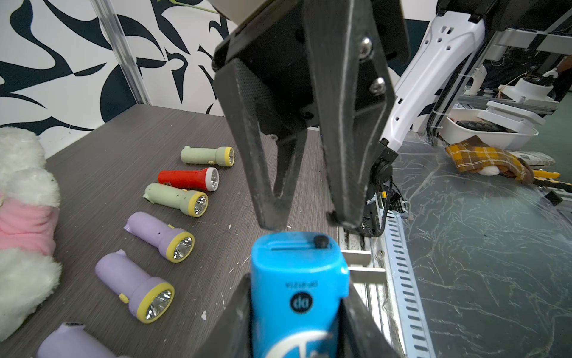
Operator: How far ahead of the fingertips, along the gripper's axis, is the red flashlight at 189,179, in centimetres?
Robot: ~30.2 centimetres
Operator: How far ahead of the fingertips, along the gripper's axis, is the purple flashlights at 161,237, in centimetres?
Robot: ~18.2 centimetres
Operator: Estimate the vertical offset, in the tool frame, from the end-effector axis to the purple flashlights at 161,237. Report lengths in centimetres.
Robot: down 14.5 centimetres
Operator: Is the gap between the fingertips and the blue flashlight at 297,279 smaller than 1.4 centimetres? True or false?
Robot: false
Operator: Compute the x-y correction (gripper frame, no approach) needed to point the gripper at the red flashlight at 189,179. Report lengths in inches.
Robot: left 8.4 inches, down 4.4 inches
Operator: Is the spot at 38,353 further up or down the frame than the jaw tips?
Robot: down
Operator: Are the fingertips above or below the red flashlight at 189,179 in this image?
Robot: below
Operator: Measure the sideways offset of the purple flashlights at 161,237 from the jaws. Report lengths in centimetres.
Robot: left 21.1 centimetres
